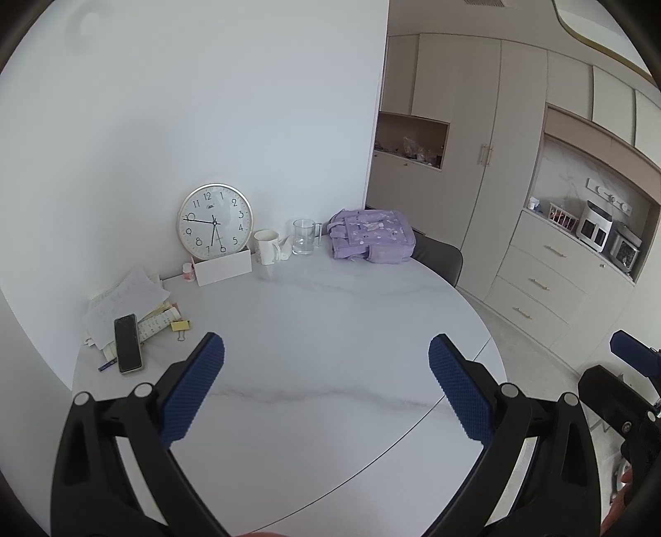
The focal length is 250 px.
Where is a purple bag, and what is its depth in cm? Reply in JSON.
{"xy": [371, 236], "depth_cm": 96.0}
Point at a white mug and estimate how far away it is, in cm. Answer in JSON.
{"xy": [265, 247], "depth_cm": 84.3}
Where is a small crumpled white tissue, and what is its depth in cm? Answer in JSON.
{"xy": [285, 249], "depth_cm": 92.6}
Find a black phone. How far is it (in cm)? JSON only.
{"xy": [128, 344], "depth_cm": 46.8}
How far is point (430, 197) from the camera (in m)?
2.143
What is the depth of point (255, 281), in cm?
79.7
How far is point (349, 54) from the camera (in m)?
0.728
